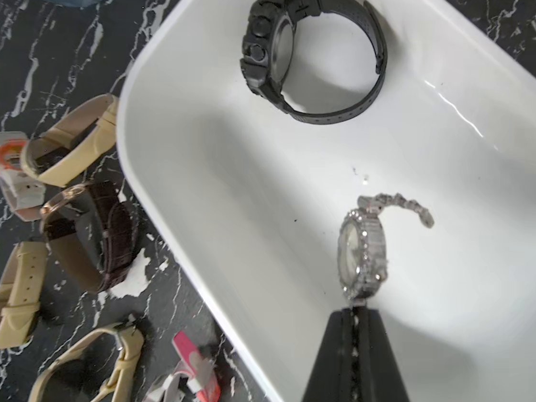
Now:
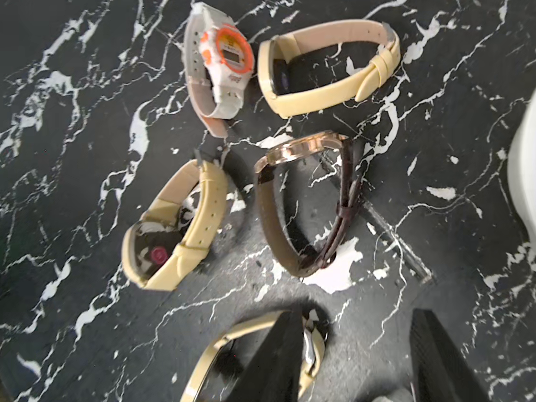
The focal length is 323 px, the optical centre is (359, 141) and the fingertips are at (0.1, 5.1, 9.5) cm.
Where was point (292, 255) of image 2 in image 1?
[98, 281]
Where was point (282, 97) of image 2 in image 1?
[44, 172]
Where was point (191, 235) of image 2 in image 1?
[13, 297]
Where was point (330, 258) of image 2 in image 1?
[114, 270]
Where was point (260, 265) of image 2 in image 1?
[90, 299]
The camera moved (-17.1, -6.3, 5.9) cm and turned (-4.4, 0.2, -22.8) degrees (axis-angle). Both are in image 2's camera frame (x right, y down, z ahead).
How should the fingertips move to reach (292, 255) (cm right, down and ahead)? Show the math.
Same point in image 1: (98, 281)
Lens distortion: small
Corrected for the turn = (98, 281) rotated by (4.4, -0.2, 22.8) degrees = (72, 144)
Disparity in x = 72 − 292 = -220 px
Pixels from centre = 72 − 359 = -287 px
Depth = (focal length × move right − pixels from centre × move ahead) / disparity = (323 × (-17.1) − (-287) × 5.9) / (-220) = (-5523.3 − (-1693.3)) / (-220) = -3830 / (-220) = 17.4 cm
Right of the camera ≈ -3.6 cm
Down from the camera ≈ 5.7 cm
Offset = (right, down, depth) − fingertips = (-3.6, 5.7, 17.4) − (0.1, 5.1, 9.5) = (-3.7, 0.6, 7.9) cm
Would the fingertips close on that exact spot? no
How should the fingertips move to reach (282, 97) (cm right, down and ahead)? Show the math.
Same point in image 1: (44, 172)
Lens distortion: small
Corrected for the turn = (44, 172) rotated by (4.4, -0.2, 22.8) degrees = (56, 22)
Disparity in x = 56 − 282 = -226 px
Pixels from centre = 56 − 359 = -303 px
Depth = (focal length × move right − pixels from centre × move ahead) / disparity = (323 × (-17.1) − (-303) × 5.9) / (-226) = (-5523.3 − (-1787.7)) / (-226) = -3735.6 / (-226) = 16.5 cm
Right of the camera ≈ -4.0 cm
Down from the camera ≈ -2.1 cm
Offset = (right, down, depth) − fingertips = (-4.0, -2.1, 16.5) − (0.1, 5.1, 9.5) = (-4.1, -7.2, 7.0) cm
Would the fingertips close on that exact spot? no
